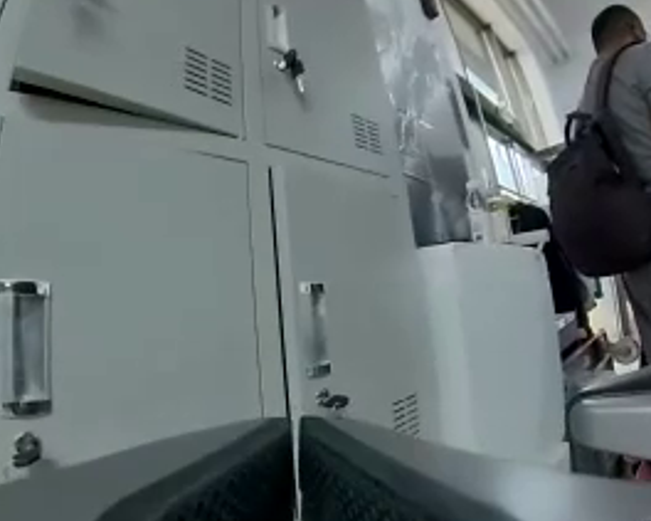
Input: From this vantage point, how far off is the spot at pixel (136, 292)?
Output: roughly 0.315m
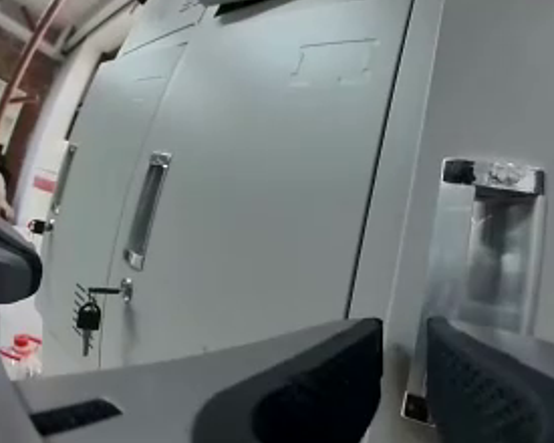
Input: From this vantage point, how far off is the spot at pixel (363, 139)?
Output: roughly 0.173m
